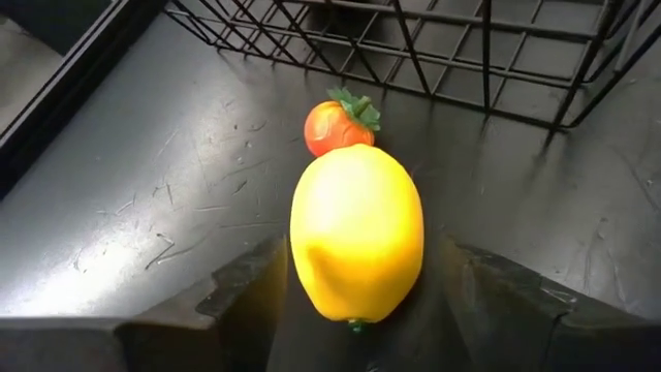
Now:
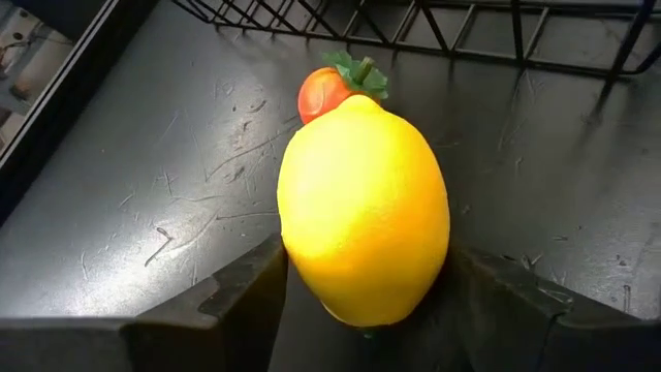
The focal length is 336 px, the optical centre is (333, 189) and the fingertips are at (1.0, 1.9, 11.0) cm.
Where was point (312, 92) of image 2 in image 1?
[318, 122]
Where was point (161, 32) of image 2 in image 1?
[160, 47]
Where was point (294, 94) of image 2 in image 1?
[301, 121]
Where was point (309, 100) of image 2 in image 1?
[315, 128]
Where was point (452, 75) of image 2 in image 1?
[432, 114]
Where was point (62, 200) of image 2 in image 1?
[52, 203]
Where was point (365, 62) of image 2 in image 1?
[363, 100]
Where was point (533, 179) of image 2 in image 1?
[494, 204]
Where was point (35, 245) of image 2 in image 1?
[21, 245]
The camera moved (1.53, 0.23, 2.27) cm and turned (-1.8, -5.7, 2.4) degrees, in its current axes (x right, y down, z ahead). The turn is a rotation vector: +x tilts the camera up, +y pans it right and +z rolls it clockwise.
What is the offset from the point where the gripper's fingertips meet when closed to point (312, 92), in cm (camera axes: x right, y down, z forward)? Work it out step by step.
Same point in image 1: (318, 122)
Lens distortion: small
Without the rotation = (318, 122) rotated by (1.8, 5.7, -2.4) degrees = (348, 111)
Disparity in x = 348 - 312 = 36 px
Pixels from centre = 348 - 333 = 15 px
Depth = (focal length · move right - pixels from centre · move ahead) / disparity = (336 · 1.53 - 15 · 2.27) / 36 = (514.08 - 34.05) / 36 = 480.03 / 36 = 13.3 cm
Right of the camera = (x - centre x) · depth / focal length = (312 - 333) · 13.3 / 336 = -0.8 cm
Down from the camera = (y - centre y) · depth / focal length = (92 - 189) · 13.3 / 336 = -3.8 cm
From the fingertips = (right, down, depth) - fingertips = (-0.8, -3.8, 13.3) - (1.0, 1.9, 11.0) = (-1.8, -5.7, 2.3) cm
Between the fingers? no
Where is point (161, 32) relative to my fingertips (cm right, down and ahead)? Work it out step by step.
Same point in image 1: (160, 47)
Lens distortion: small
Without the rotation = (160, 47) rotated by (1.8, 5.7, -2.4) degrees = (193, 48)
Disparity in x = 193 - 161 = 32 px
Pixels from centre = 193 - 333 = -140 px
Depth = (focal length · move right - pixels from centre · move ahead) / disparity = (336 · 1.53 - (-140) · 2.27) / 32 = (514.08 - (-317.8)) / 32 = 831.88 / 32 = 26.0 cm
Right of the camera ≈ -13.5 cm
Down from the camera ≈ -12.3 cm
From the fingertips = (right, down, depth) - fingertips = (-13.5, -12.3, 26.0) - (1.0, 1.9, 11.0) = (-14.5, -14.2, 15.0) cm
Between the fingers? no
